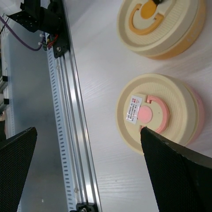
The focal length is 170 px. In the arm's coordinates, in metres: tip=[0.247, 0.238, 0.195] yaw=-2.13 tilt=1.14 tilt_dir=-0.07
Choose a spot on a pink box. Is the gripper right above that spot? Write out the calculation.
Pink box: pixel (158, 115)
Spot straight below the gripper: (150, 126)
Error right in the picture ~ 0.012 m
Error up in the picture ~ 0.015 m
Picture right, in the arm's axes = (cos(yaw), sin(yaw)) = (cos(-2.13), sin(-2.13)) = (-0.531, -0.848)
Picture up, in the arm's axes = (-sin(yaw), cos(yaw)) = (0.848, -0.531)
Move = error right * picture right + error up * picture up = 0.012 * (-0.531, -0.848) + 0.015 * (0.848, -0.531) = (0.006, -0.018) m
Goal = tip + move = (0.247, 0.238) + (0.006, -0.018) = (0.253, 0.220) m
Length of the move = sqrt(0.006**2 + (-0.018)**2) = 0.019 m
Lined up (within 0.02 m)? 0.019 < 0.02, so yes
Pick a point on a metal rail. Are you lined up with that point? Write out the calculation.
Metal rail: pixel (70, 111)
Spot straight below the gripper: (150, 126)
Error right in the picture ~ -0.270 m
Error up in the picture ~ 0.028 m
Picture right, in the arm's axes = (cos(yaw), sin(yaw)) = (cos(-2.13), sin(-2.13)) = (-0.531, -0.848)
Picture up, in the arm's axes = (-sin(yaw), cos(yaw)) = (0.848, -0.531)
Move = error right * picture right + error up * picture up = -0.270 * (-0.531, -0.848) + 0.028 * (0.848, -0.531) = (0.167, 0.214) m
Goal = tip + move = (0.247, 0.238) + (0.167, 0.214) = (0.414, 0.452) m
Length of the move = sqrt(0.167**2 + 0.214**2) = 0.271 m
Lined up (within 0.02 m)? 0.271 >= 0.02, so no
